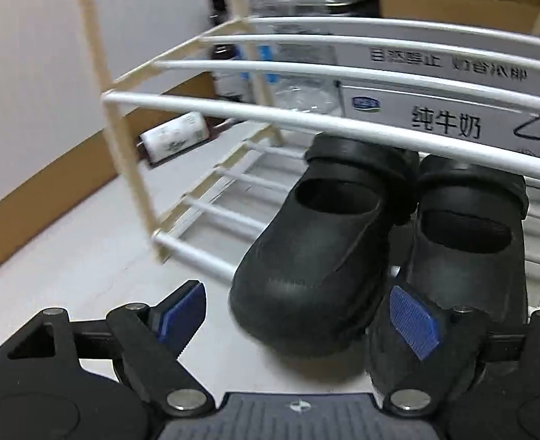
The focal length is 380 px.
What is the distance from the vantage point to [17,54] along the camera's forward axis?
0.41 m

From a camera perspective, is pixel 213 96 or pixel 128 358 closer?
pixel 128 358

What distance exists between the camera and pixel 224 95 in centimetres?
65.0

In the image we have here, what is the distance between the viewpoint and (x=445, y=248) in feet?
0.71

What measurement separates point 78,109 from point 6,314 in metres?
0.32

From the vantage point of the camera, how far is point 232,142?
24.27 inches

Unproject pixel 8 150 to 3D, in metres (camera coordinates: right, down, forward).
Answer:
(-0.385, -0.094, 0.453)

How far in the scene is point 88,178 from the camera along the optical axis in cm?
57.3

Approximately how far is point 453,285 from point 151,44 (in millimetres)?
559

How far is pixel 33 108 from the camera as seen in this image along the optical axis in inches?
18.02

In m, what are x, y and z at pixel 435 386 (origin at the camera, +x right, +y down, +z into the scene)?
(0.028, 0.030, 0.057)

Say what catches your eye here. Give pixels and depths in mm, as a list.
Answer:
- black clogs (382, 241): 269 mm

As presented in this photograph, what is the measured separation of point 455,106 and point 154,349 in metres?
0.42

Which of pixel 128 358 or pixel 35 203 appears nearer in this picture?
pixel 128 358

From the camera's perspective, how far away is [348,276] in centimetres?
24.1

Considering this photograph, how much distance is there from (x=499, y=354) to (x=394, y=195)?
0.22m

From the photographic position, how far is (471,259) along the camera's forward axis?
20.5cm

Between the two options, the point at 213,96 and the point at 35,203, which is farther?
the point at 213,96
